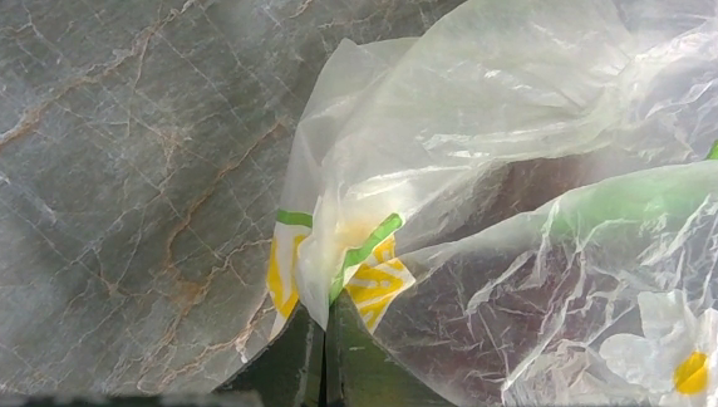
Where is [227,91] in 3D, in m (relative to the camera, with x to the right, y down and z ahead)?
(-0.044, -0.037, 0.182)

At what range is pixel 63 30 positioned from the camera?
0.154 meters

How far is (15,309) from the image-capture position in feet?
0.498

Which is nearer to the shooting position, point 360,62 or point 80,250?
point 80,250

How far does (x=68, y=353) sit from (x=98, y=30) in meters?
0.098

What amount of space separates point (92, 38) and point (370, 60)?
95 millimetres

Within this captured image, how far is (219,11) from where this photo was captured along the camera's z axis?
0.585 ft

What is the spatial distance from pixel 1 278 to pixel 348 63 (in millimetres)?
133

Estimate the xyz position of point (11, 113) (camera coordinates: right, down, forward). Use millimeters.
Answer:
(-97, -25, 148)

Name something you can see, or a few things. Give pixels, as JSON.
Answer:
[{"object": "bag", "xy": [571, 181]}]

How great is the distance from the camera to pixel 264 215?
193 mm

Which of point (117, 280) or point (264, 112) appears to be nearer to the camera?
point (117, 280)

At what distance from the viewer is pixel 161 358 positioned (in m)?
0.176

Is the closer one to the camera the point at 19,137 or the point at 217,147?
the point at 19,137

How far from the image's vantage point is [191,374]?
18.2 cm

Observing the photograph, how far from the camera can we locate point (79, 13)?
156 millimetres

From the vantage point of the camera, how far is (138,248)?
0.170 metres

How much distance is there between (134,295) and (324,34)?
0.368 ft
